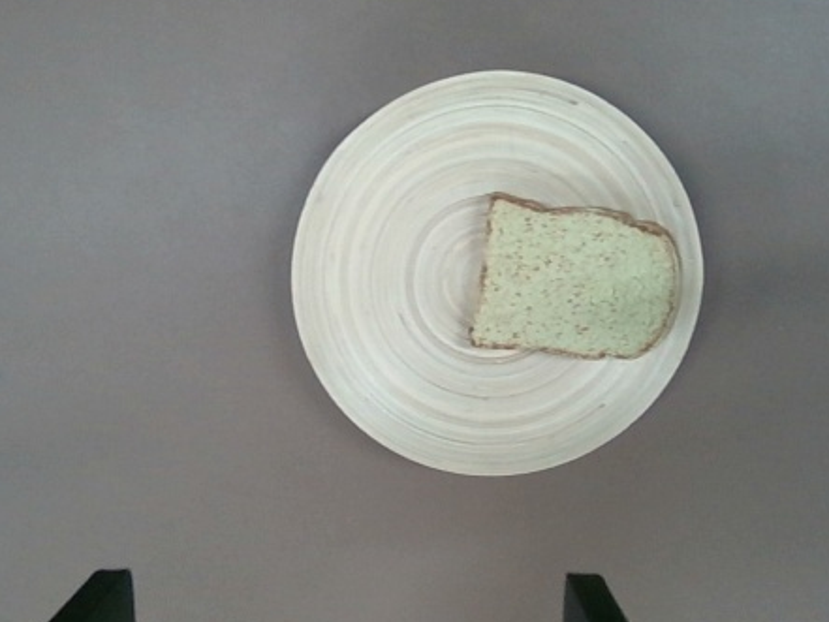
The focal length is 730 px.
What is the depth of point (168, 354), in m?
0.615
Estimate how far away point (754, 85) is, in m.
0.538
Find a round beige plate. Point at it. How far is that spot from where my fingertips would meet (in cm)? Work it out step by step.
Where the fingertips would meet: at (349, 616), depth ≈ 16.4 cm
Round beige plate: at (391, 230), depth ≈ 56.0 cm
Forward = object depth − fingertip depth = 56.0 − 16.4 = 39.6 cm
Right of the fingertips ≈ 0.8 cm
Down from the fingertips ≈ -14.7 cm
Straight-line distance = √(forward² + right² + down²) = √(39.6² + 0.8² + (-14.7)²) = 42.2 cm
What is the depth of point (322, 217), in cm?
54.6
